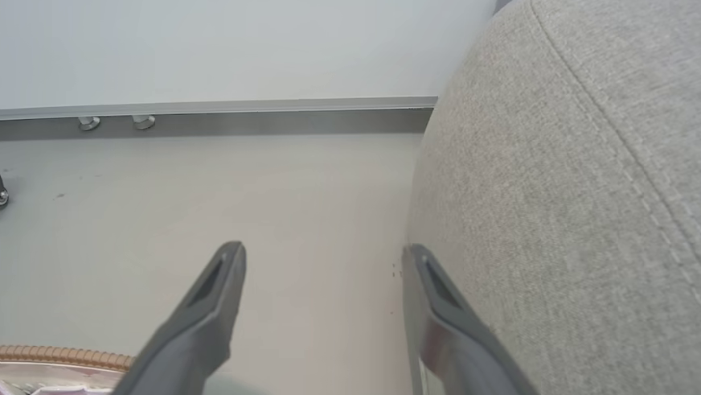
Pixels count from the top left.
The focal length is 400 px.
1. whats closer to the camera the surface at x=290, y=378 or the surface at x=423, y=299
surface at x=423, y=299
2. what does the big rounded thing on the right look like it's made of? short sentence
It looks covered in a woven grey fabric with stitched seams.
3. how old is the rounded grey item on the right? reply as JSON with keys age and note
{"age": null, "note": "can't tell its age from a photo"}
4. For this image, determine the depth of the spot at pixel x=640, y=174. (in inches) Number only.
5.4
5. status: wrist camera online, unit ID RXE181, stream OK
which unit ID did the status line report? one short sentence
The reported unit ID is RXE181.
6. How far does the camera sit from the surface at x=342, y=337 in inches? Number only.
16.8
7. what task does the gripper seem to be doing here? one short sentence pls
No clear task is visible; the open gripper is just pointed at the floor with nothing between its fingers.
